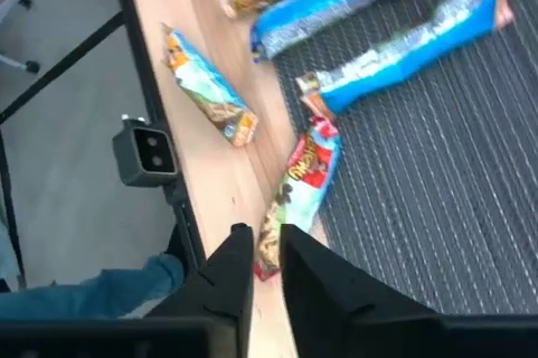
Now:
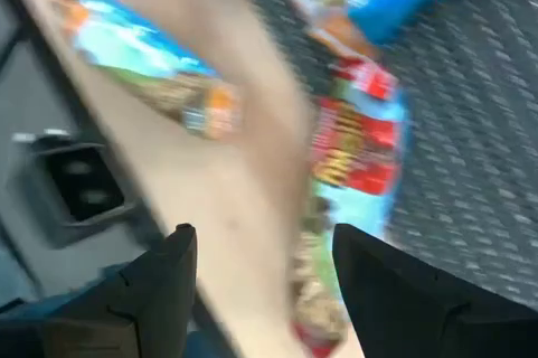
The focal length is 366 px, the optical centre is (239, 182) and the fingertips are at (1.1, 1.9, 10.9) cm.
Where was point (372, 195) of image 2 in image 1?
[314, 188]
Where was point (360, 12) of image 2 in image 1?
[327, 95]
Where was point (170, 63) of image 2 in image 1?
[225, 97]
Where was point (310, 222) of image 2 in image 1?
[279, 197]
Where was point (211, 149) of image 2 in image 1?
[232, 151]
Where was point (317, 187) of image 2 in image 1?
[288, 179]
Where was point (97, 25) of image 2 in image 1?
[190, 66]
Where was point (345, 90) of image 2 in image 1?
[312, 131]
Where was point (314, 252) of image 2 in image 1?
[277, 214]
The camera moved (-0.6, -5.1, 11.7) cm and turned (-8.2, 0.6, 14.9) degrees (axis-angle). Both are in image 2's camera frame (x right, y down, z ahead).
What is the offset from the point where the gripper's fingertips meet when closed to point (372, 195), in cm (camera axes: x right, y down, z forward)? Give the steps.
Same point in image 1: (314, 188)
Lens distortion: small
Without the rotation = (314, 188) rotated by (8.2, -0.6, -14.9) degrees = (303, 117)
Shift in y = 117 - 195 = -78 px
Pixels from centre = 117 - 182 = -65 px
Depth = (focal length * move down - pixels from centre * move ahead) / shift = (366 * (-5.1) - (-65) * 11.7) / (-78) = (-1866.6 - (-760.5)) / (-78) = -1106.1 / (-78) = 14.2 cm
Right of the camera = (x - centre x) * depth / focal length = (372 - 239) * 14.2 / 366 = 5.2 cm
Down from the camera = (y - centre y) * depth / focal length = (195 - 182) * 14.2 / 366 = 0.5 cm
From the fingertips = (right, down, depth) - fingertips = (5.2, 0.5, 14.2) - (1.1, 1.9, 10.9) = (4.1, -1.4, 3.3) cm
Between the fingers? no
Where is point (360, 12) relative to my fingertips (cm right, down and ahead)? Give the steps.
Same point in image 1: (327, 95)
Lens distortion: small
Without the rotation = (327, 95) rotated by (8.2, -0.6, -14.9) degrees = (294, 17)
Shift in x = 294 - 360 = -66 px
Pixels from centre = 294 - 239 = 55 px
Depth = (focal length * move right - pixels from centre * move ahead) / shift = (366 * (-0.6) - 55 * 11.7) / (-66) = (-219.6 - 643.5) / (-66) = -863.1 / (-66) = 13.1 cm
Right of the camera = (x - centre x) * depth / focal length = (360 - 239) * 13.1 / 366 = 4.3 cm
Down from the camera = (y - centre y) * depth / focal length = (12 - 182) * 13.1 / 366 = -6.1 cm
From the fingertips = (right, down, depth) - fingertips = (4.3, -6.1, 13.1) - (1.1, 1.9, 10.9) = (3.2, -8.0, 2.2) cm
Between the fingers? no
